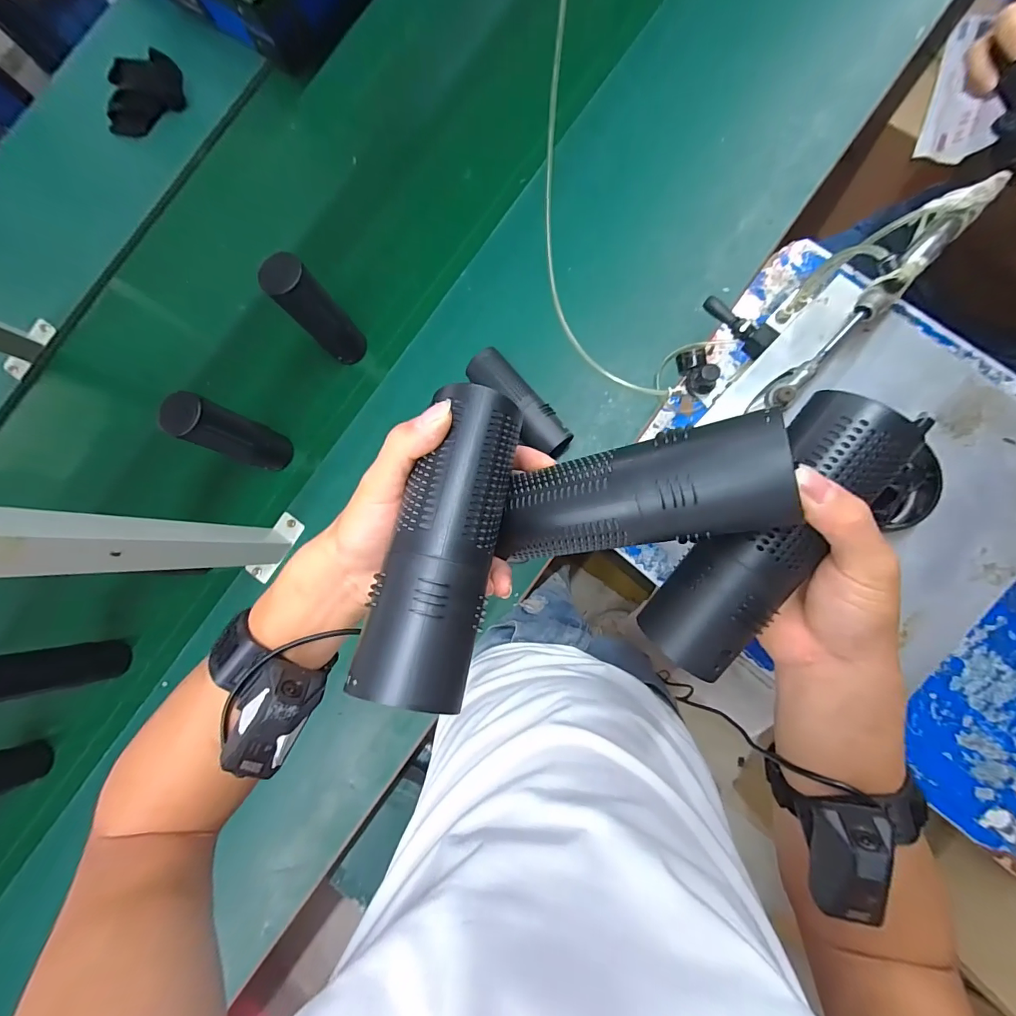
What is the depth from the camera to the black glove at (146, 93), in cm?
71.7
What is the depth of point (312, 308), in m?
0.539
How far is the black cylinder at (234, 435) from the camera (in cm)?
56.5
